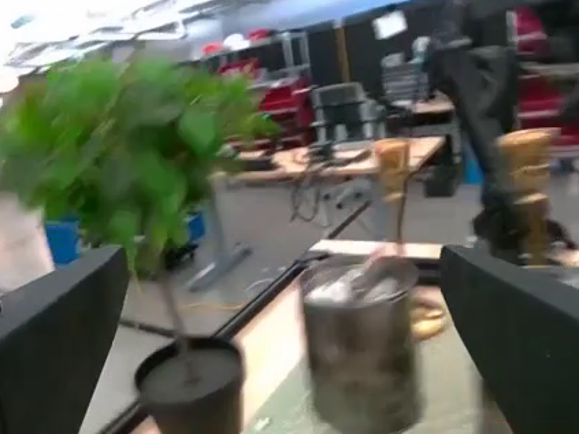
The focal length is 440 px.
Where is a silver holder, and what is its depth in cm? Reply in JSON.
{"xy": [362, 344], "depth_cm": 26.3}
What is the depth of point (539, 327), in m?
0.076
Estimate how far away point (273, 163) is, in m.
2.414
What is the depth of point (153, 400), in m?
0.444
